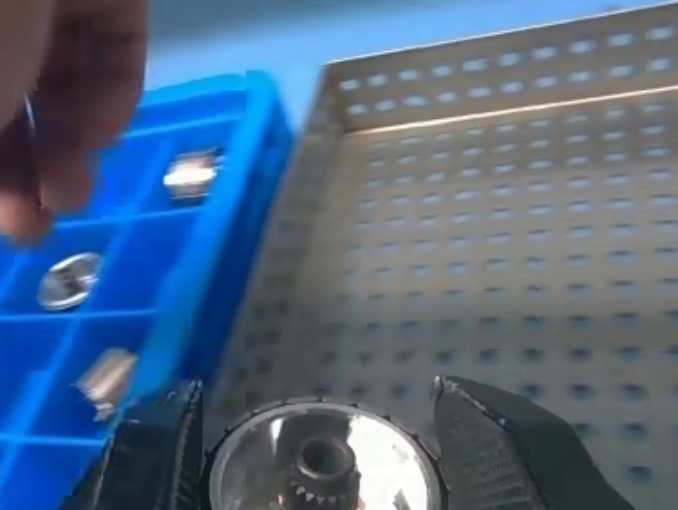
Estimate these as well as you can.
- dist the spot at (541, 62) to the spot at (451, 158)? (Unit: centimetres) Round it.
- 6 centimetres
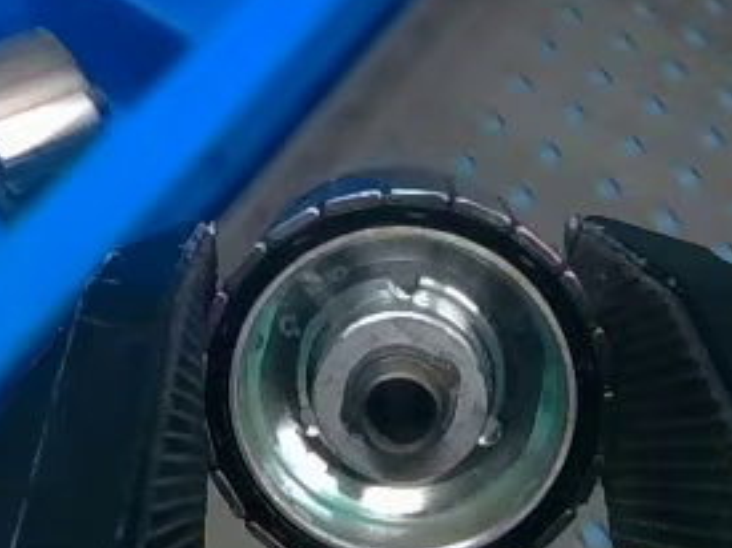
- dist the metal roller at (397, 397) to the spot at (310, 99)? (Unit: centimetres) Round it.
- 12 centimetres
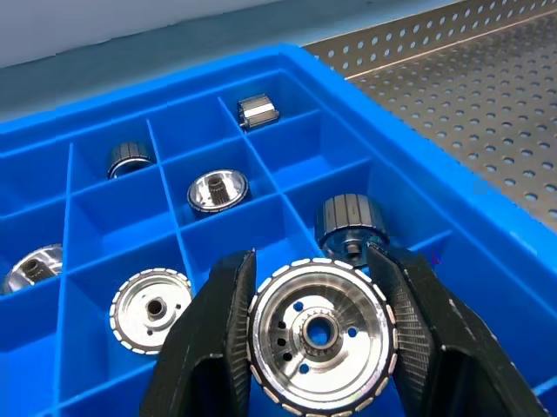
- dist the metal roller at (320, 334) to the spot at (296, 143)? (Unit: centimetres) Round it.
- 15 centimetres
